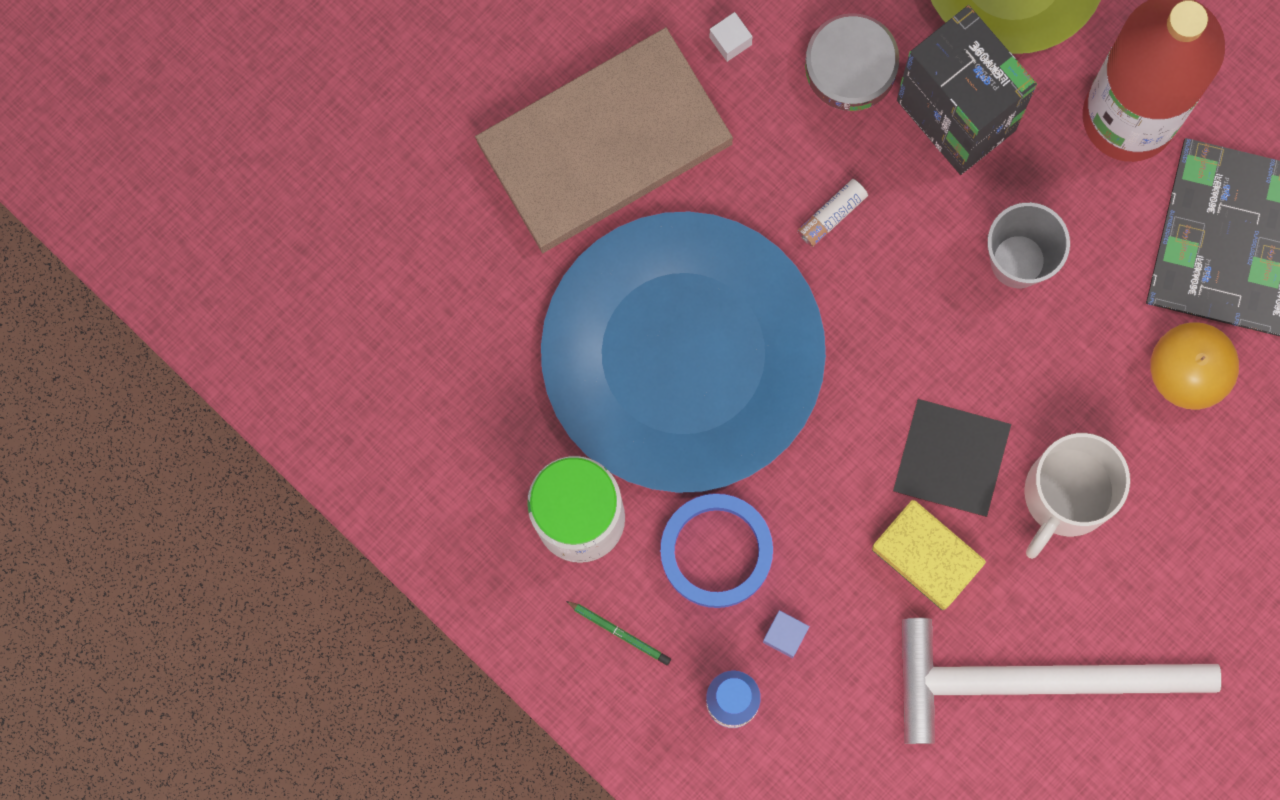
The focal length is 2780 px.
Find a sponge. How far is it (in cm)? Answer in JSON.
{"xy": [928, 555], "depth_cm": 246.5}
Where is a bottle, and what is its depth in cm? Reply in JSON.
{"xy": [733, 699], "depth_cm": 236.8}
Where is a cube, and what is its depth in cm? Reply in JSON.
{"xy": [730, 36], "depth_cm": 254.6}
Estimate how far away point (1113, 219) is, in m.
2.54
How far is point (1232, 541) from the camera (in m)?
2.50
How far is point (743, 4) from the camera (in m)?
2.58
